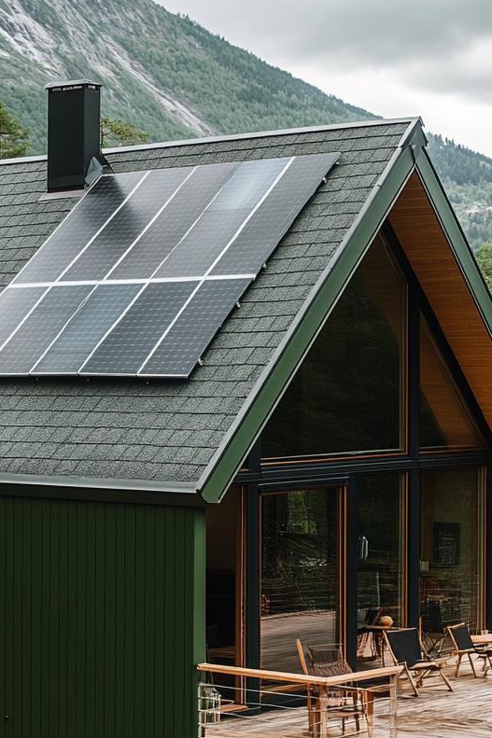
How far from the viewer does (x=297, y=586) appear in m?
12.5

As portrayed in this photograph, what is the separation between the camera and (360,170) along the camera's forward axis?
1260 cm

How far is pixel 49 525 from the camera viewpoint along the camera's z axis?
11.3m

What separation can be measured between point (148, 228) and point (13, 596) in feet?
12.9

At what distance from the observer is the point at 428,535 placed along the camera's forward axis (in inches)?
572

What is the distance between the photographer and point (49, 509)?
11304 mm

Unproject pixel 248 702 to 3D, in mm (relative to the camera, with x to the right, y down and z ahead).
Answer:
(25, 2925, 11914)

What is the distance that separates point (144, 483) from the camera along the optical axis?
1060 centimetres

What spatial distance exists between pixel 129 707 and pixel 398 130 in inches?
229

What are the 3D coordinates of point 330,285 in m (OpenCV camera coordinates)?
(0.72, -0.71, 11.57)

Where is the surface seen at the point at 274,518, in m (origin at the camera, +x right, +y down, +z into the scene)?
(0.25, 1.34, 12.19)

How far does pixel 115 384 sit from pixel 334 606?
310 centimetres

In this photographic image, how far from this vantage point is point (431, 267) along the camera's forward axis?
13.9 meters

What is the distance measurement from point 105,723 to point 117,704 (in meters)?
0.20

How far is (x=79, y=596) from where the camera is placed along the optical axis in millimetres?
11136

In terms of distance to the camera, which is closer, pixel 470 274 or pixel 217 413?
pixel 217 413

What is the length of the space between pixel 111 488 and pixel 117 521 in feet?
0.95

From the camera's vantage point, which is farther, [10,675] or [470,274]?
[470,274]

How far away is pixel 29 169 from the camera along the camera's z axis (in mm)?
15739

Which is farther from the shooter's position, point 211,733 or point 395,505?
point 395,505

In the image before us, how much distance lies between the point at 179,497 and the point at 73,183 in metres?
5.63
